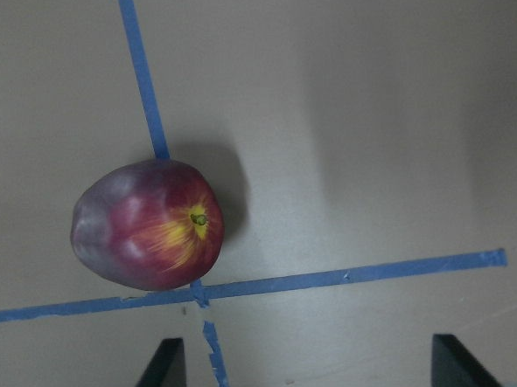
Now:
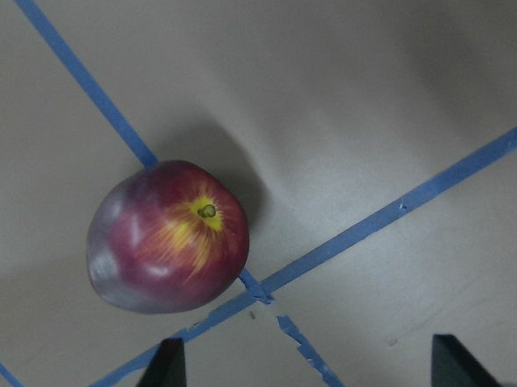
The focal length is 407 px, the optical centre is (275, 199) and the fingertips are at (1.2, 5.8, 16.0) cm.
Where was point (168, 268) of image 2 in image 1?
[153, 256]
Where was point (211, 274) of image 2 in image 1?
[183, 272]
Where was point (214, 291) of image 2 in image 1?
[176, 285]
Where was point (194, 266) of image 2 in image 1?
[174, 263]
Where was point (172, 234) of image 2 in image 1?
[169, 232]
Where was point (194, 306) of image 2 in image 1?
[151, 289]
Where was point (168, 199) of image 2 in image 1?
[175, 200]
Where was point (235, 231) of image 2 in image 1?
[213, 243]
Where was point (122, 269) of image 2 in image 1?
[112, 240]
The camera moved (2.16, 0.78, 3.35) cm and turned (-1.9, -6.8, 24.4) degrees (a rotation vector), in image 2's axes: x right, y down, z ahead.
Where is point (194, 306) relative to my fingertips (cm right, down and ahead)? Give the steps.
In image 1: (151, 289)
Lens distortion: small
Without the rotation = (151, 289) rotated by (1.9, 6.8, -24.4) degrees = (245, 305)
Parallax in x = 245 − 194 = 51 px
Pixels from centre = 245 − 275 = -30 px
Depth = (focal length × move right − pixels from centre × move ahead) / parallax = (407 × 2.16 − (-30) × 3.35) / 51 = (879.12 − (-100.5)) / 51 = 979.62 / 51 = 19.2 cm
Right of the camera = (x − centre x) × depth / focal length = (194 − 275) × 19.2 / 407 = -3.8 cm
Down from the camera = (y − centre y) × depth / focal length = (306 − 199) × 19.2 / 407 = 5.0 cm
From the fingertips = (right, down, depth) − fingertips = (-3.8, 5.0, 19.2) − (1.2, 5.8, 16.0) = (-5.0, -0.8, 3.2) cm
Would closing now pinch that exact spot? no
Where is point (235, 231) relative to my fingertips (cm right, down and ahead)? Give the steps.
In image 1: (213, 243)
Lens distortion: small
Without the rotation = (213, 243) rotated by (1.9, 6.8, -24.4) degrees = (281, 241)
Parallax in x = 281 − 235 = 46 px
Pixels from centre = 281 − 275 = 6 px
Depth = (focal length × move right − pixels from centre × move ahead) / parallax = (407 × 2.16 − 6 × 3.35) / 46 = (879.12 − 20.1) / 46 = 859.02 / 46 = 18.7 cm
Right of the camera = (x − centre x) × depth / focal length = (235 − 275) × 18.7 / 407 = -1.8 cm
Down from the camera = (y − centre y) × depth / focal length = (231 − 199) × 18.7 / 407 = 1.5 cm
From the fingertips = (right, down, depth) − fingertips = (-1.8, 1.5, 18.7) − (1.2, 5.8, 16.0) = (-3.0, -4.3, 2.7) cm
Would closing now pinch that exact spot? no
